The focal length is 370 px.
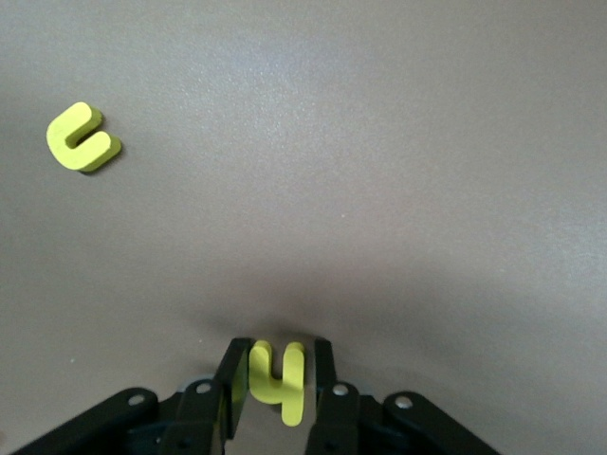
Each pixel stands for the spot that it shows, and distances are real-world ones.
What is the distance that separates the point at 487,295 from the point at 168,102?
0.159 m

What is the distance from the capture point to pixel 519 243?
152 millimetres

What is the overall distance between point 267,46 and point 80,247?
0.121m

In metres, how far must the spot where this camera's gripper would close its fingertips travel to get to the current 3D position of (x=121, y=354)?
0.072

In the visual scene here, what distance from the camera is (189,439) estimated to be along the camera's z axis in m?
0.089

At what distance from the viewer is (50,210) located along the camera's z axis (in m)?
0.163

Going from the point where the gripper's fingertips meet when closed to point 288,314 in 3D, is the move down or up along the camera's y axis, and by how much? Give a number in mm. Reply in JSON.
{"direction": "up", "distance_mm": 23}

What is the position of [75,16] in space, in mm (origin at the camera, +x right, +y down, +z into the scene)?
(-100, -93, 158)

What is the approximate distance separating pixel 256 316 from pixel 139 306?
53mm

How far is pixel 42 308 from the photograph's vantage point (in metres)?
0.165

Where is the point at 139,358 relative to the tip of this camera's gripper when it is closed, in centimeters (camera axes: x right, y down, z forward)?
(-6.4, -0.1, 0.0)

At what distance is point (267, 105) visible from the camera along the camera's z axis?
155 mm

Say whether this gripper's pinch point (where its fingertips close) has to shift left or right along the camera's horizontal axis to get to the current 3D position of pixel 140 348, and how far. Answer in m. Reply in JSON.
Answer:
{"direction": "left", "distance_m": 0.063}

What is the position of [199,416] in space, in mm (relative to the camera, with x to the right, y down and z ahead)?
(-30, 54, 104)

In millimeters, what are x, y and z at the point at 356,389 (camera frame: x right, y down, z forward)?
(16, 52, 118)

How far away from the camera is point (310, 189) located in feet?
0.511

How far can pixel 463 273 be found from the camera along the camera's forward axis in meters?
0.154

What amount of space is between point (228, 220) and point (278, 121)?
0.155 ft

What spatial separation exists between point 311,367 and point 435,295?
6.2cm

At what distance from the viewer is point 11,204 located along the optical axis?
164 mm

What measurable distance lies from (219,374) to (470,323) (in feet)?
0.342

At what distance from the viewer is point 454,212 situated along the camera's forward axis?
0.502 feet
